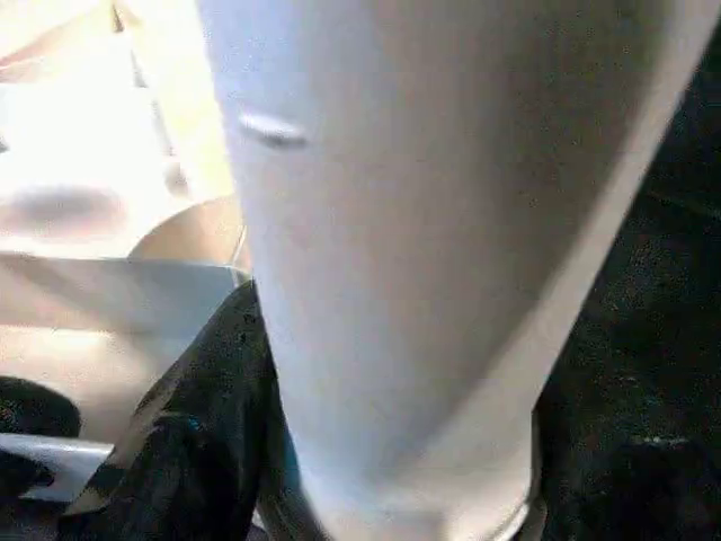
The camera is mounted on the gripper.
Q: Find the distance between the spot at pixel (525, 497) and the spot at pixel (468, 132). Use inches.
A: 2.8 inches
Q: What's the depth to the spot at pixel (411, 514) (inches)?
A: 3.1 inches
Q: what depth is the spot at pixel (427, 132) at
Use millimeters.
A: 39 millimeters
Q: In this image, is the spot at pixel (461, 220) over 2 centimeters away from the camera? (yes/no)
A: yes
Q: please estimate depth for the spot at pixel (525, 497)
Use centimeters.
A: 8.0 centimeters
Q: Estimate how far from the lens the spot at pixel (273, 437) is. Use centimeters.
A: 8.1 centimeters
